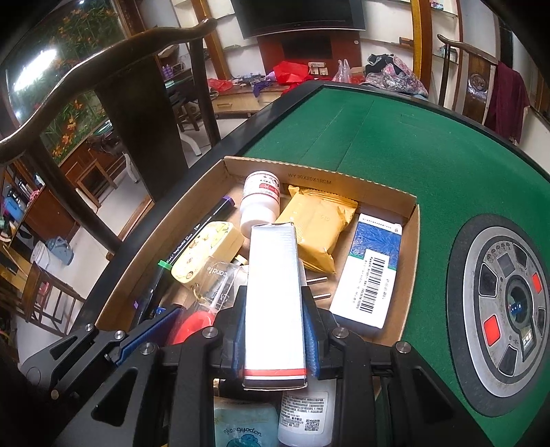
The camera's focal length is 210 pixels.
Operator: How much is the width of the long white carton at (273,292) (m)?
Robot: 0.026 m, roughly.
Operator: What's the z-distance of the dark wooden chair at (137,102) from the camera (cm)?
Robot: Roughly 23.5 cm.
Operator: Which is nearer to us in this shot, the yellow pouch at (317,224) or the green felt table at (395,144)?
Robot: The yellow pouch sits closer.
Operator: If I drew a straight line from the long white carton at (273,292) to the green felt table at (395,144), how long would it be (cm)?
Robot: The distance is about 27.7 cm.
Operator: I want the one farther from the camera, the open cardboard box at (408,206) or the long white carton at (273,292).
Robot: The open cardboard box is more distant.
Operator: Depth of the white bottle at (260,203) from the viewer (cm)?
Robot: 17.0 cm, roughly.
